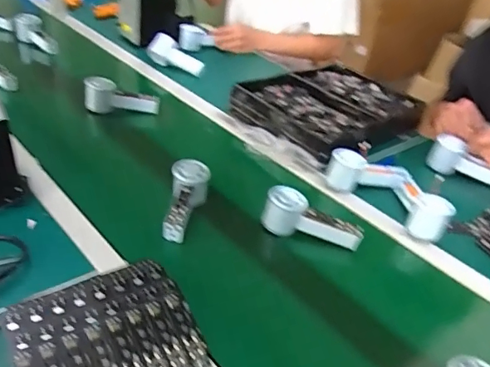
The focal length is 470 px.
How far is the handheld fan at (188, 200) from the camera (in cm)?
75.8
